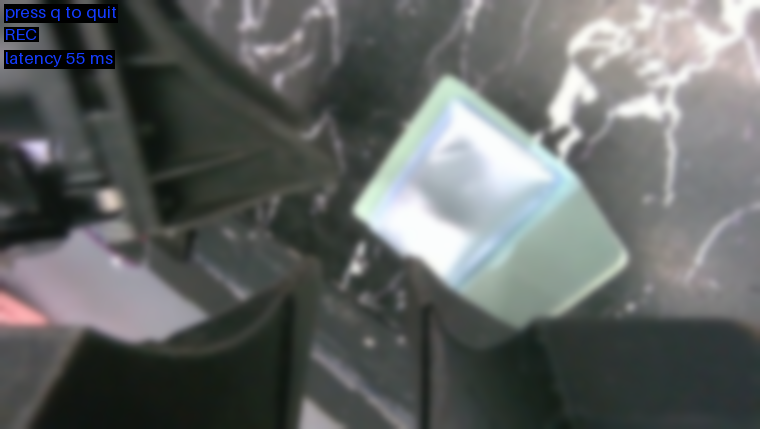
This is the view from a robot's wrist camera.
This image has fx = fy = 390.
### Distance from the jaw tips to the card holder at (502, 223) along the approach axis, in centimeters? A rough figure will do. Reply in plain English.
5 centimetres from the fingertips.

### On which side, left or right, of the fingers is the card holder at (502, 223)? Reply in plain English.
That's right.

